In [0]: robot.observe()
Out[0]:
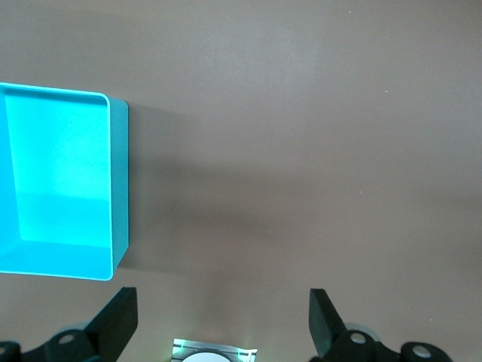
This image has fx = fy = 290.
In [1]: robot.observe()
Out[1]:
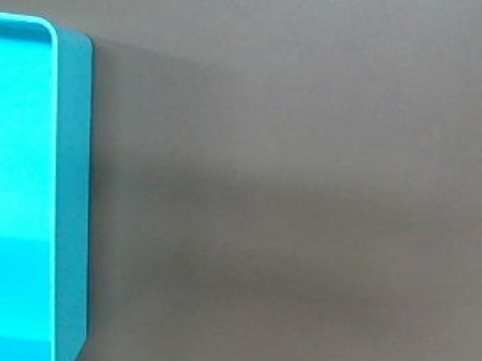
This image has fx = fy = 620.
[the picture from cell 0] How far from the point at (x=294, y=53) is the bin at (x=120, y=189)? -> They're about 39.5 centimeters apart.
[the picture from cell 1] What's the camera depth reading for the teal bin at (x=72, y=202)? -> 54.7 centimeters from the camera.
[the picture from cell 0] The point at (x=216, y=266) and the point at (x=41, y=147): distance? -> It's about 41.6 centimeters.
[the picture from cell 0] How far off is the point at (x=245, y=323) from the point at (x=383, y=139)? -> I'd say 49.3 centimeters.
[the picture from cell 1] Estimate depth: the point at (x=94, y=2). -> That's 56.5 centimeters.
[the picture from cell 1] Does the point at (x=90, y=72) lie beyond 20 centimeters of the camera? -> yes
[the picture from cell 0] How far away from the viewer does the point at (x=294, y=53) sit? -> 51.5 centimeters or so.
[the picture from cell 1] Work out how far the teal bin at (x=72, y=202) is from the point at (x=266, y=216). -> I get 17.2 centimeters.
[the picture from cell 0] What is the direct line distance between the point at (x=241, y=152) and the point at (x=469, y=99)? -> They're about 43.6 centimeters apart.
